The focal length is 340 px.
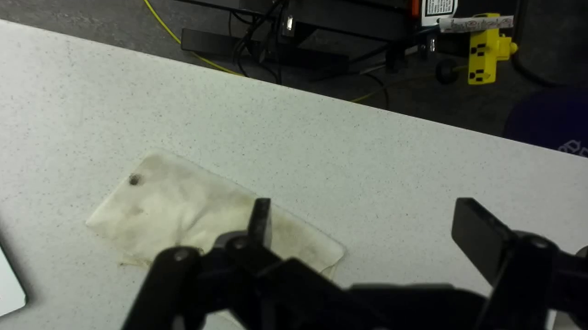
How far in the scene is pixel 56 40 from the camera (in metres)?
0.385

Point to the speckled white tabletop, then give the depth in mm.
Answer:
(367, 151), 488 mm

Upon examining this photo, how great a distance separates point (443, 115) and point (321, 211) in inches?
46.36

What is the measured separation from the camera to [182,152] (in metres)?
0.434

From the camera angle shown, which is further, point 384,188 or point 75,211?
point 384,188

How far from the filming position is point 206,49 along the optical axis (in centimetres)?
118.6

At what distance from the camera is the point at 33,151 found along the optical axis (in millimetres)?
393

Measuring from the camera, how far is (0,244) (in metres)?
0.389

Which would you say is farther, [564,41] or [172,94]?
[564,41]

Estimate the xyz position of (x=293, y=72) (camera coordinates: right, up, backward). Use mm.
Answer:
(-1, 352, -1283)

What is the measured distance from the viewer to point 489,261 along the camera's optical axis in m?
0.130

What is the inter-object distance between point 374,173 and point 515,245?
0.382 m

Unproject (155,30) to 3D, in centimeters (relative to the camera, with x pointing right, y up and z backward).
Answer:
(-50.2, 48.6, -122.4)

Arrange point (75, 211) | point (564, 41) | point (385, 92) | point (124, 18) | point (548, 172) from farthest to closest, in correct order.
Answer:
point (564, 41), point (385, 92), point (124, 18), point (548, 172), point (75, 211)

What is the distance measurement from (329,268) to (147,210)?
0.264 m

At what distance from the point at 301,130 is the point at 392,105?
3.364 feet

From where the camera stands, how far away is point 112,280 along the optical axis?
1.410 feet

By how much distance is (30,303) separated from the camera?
1.349 ft
